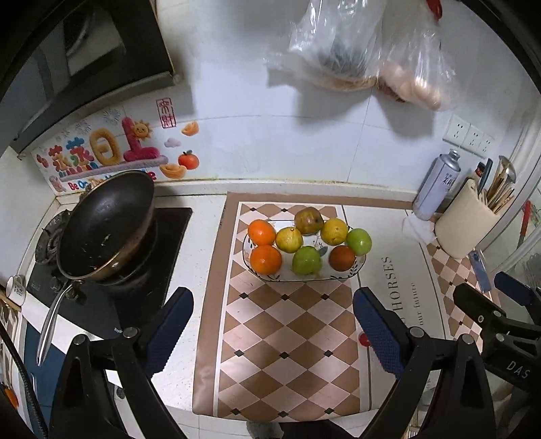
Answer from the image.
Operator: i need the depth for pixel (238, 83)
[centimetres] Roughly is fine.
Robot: 35
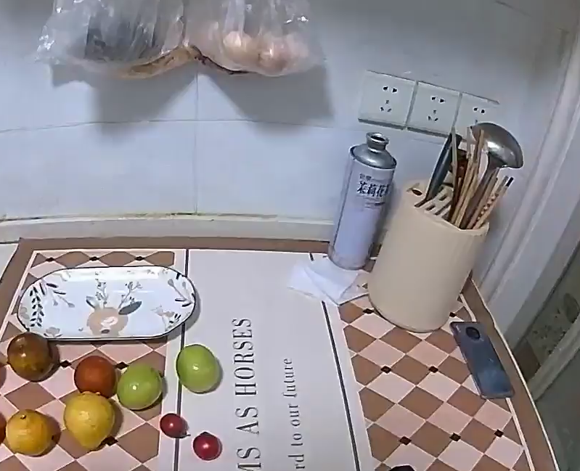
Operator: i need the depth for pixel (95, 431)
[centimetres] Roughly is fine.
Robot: 43
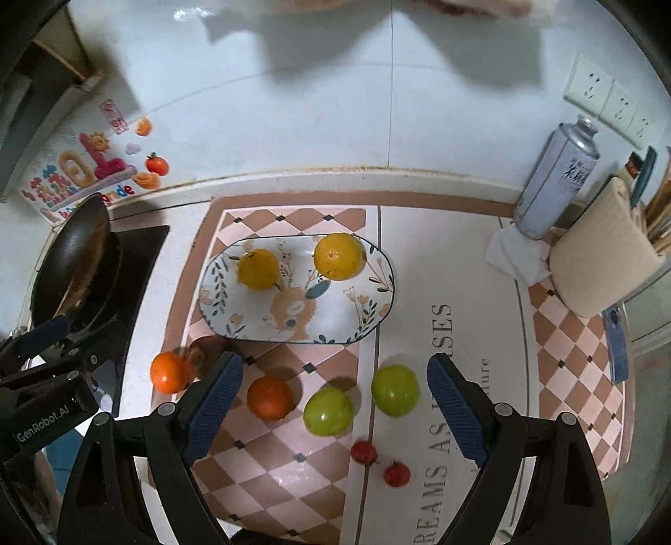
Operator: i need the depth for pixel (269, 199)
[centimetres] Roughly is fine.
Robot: 45
